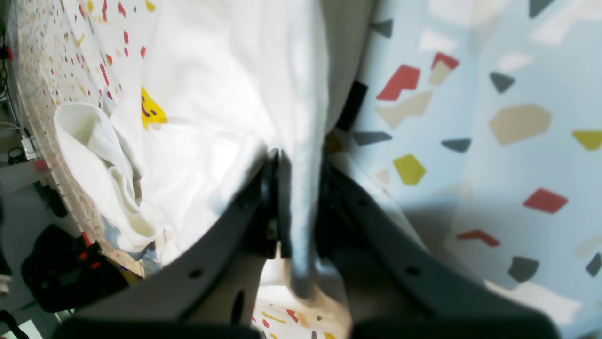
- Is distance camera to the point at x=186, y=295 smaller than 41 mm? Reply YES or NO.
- NO.
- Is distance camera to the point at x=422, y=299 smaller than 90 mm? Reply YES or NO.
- YES.
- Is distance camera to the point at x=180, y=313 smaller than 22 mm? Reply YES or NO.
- NO.
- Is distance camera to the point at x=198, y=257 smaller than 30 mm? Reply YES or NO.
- NO.
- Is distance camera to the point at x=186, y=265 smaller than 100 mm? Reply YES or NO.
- YES.
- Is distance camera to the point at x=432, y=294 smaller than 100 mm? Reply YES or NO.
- YES.
